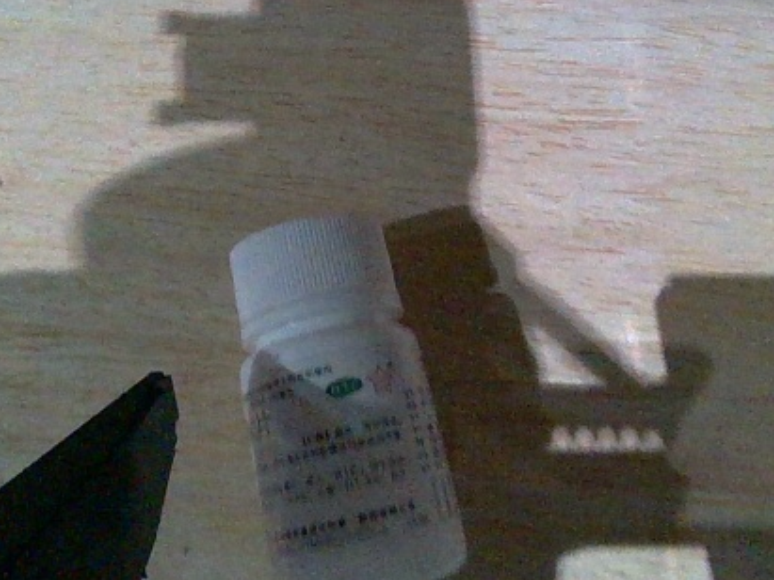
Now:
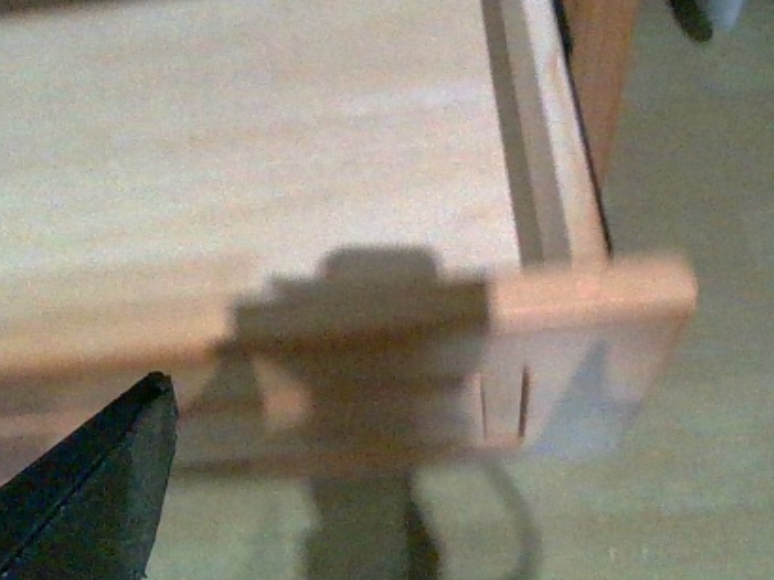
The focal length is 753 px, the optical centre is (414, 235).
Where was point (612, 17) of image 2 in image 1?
out of view
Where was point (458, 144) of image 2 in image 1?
out of view
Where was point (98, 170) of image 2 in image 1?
hidden
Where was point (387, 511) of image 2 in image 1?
out of view
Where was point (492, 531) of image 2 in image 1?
out of view
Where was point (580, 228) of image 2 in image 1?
out of view
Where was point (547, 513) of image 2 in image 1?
out of view
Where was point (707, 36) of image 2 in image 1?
out of view
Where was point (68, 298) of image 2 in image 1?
out of view
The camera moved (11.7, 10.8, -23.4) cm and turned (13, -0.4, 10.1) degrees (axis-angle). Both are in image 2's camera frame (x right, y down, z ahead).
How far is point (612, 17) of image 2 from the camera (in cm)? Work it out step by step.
In image 1: out of view, so can't triangulate
Depth ≈ 34.5 cm
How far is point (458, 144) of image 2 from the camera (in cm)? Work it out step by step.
In image 1: out of view, so can't triangulate
Depth ≈ 33.9 cm
